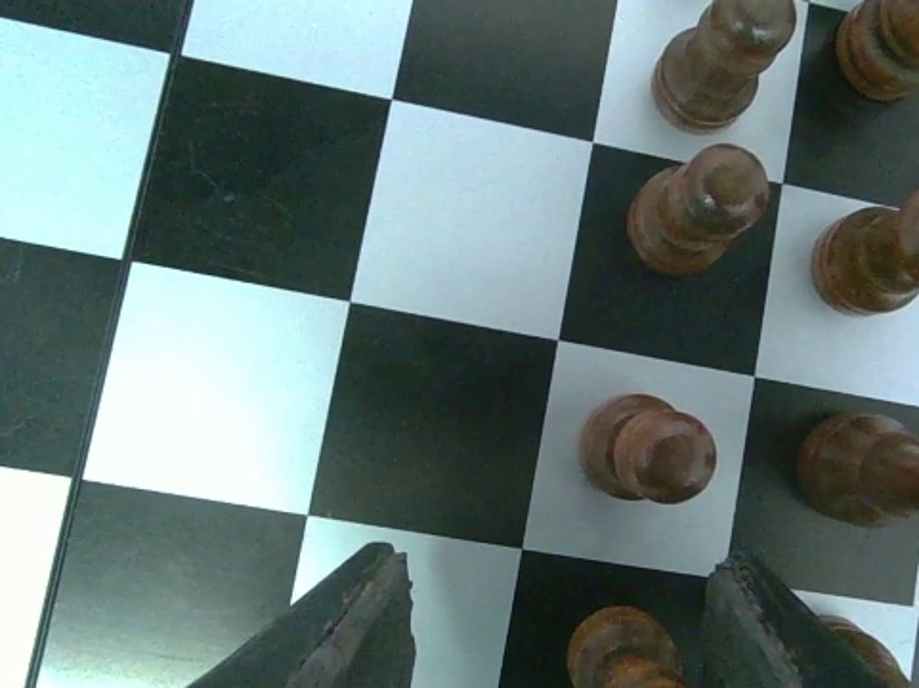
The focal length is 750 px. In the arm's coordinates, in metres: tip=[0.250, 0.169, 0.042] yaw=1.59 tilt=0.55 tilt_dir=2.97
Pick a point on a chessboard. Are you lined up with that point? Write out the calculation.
Chessboard: pixel (302, 138)
Where the gripper would land: (552, 563)
Gap right in the picture ≈ -0.039 m
Gap up in the picture ≈ 0.064 m
Picture right, in the arm's axes = (cos(yaw), sin(yaw)) = (cos(1.59), sin(1.59)) = (-0.019, 1.000)
Picture up, in the arm's axes = (-sin(yaw), cos(yaw)) = (-1.000, -0.019)
Move = gap right × picture right + gap up × picture up = -0.039 × (-0.019, 1.000) + 0.064 × (-1.000, -0.019) = (-0.063, -0.040) m
Target = tip + move = (0.250, 0.169) + (-0.063, -0.040) = (0.187, 0.129) m
Distance to move = √((-0.063)² + (-0.040)²) = 0.075 m
Lined up (within 0.02 m)? 0.075 ≥ 0.02, so no
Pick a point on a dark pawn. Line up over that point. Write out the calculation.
Dark pawn: pixel (705, 75)
Where the gripper would land: (552, 563)
Gap right in the picture ≈ 0.020 m
Gap up in the picture ≈ 0.071 m
Picture right, in the arm's axes = (cos(yaw), sin(yaw)) = (cos(1.59), sin(1.59)) = (-0.019, 1.000)
Picture up, in the arm's axes = (-sin(yaw), cos(yaw)) = (-1.000, -0.019)
Move = gap right × picture right + gap up × picture up = 0.020 × (-0.019, 1.000) + 0.071 × (-1.000, -0.019) = (-0.071, 0.019) m
Target = tip + move = (0.250, 0.169) + (-0.071, 0.019) = (0.179, 0.188) m
Distance to move = √((-0.071)² + 0.019²) = 0.073 m
Lined up to begin with (within 0.02 m)? 0.073 ≥ 0.02, so no
